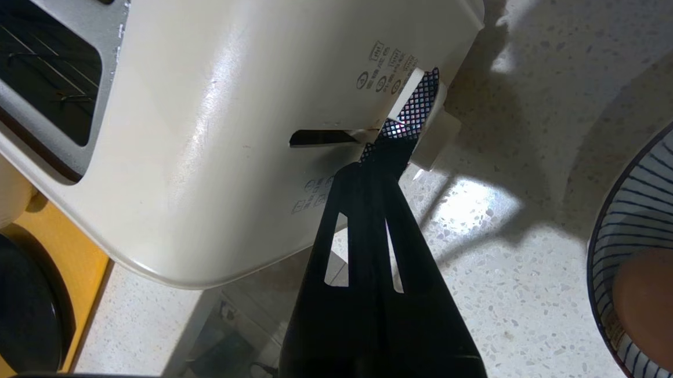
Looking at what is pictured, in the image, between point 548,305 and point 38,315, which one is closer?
point 548,305

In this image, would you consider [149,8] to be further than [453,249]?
No

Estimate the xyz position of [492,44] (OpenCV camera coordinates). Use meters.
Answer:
(0.082, -0.076, 0.199)

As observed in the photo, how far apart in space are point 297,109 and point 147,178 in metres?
0.041

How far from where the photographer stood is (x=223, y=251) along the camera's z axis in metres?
0.104

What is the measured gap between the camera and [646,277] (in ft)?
0.523

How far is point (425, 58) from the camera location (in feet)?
0.448

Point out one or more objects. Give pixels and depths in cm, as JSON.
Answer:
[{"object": "white lever", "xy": [437, 137], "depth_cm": 17.5}]

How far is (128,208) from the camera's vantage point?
97mm

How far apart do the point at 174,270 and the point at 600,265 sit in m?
0.186

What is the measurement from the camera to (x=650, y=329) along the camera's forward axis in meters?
0.159

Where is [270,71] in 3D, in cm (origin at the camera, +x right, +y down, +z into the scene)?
(-1.4, -2.6, 8.2)

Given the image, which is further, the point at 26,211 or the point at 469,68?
the point at 26,211

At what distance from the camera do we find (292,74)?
84mm

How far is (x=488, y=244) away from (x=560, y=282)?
42 mm

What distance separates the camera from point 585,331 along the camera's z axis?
0.209 m

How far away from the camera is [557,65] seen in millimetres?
190

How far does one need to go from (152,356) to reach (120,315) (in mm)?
54
